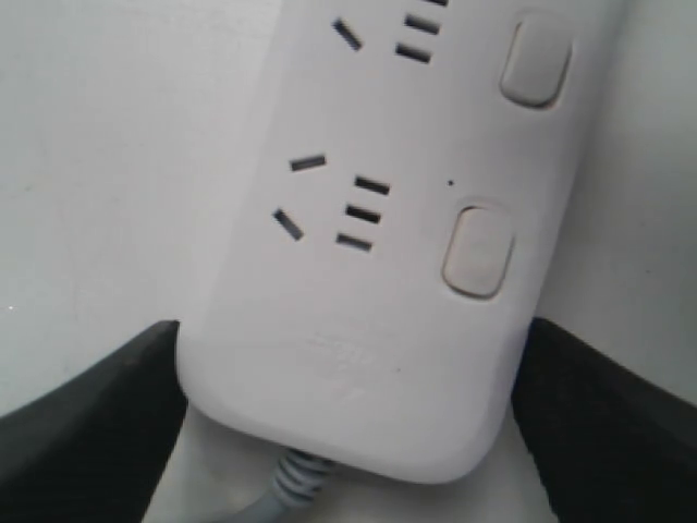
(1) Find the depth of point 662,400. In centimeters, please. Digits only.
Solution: 8.2
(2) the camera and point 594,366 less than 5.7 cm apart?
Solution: no
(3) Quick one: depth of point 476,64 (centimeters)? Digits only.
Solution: 11.0
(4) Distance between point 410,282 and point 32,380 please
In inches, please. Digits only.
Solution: 4.0
